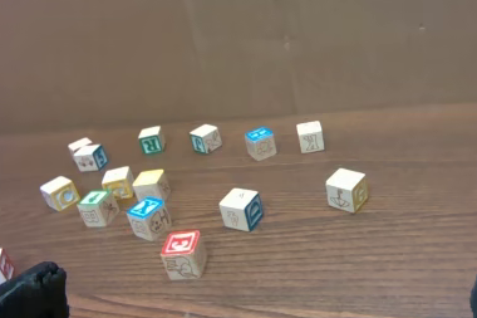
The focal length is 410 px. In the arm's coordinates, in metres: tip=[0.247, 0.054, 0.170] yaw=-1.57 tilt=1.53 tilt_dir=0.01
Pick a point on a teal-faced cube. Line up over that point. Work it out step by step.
Teal-faced cube: at (241, 206)
Going straight down, the gripper lands: below the picture
Offset right in the picture ≈ -0.067 m
Offset up in the picture ≈ 0.253 m
Picture right, in the arm's axes = (cos(yaw), sin(yaw)) = (cos(-1.57), sin(-1.57)) = (0.001, -1.000)
Picture up, in the arm's axes = (-sin(yaw), cos(yaw)) = (1.000, 0.001)
Move = offset right * picture right + offset up * picture up = -0.067 * (0.001, -1.000) + 0.253 * (1.000, 0.001) = (0.253, 0.067) m
Target = tip + move = (0.247, 0.054) + (0.253, 0.067) = (0.500, 0.121) m
Length of the move = sqrt(0.253^2 + 0.067^2) = 0.262 m
Lined up already (within 0.02 m)? 0.262 >= 0.02, so no
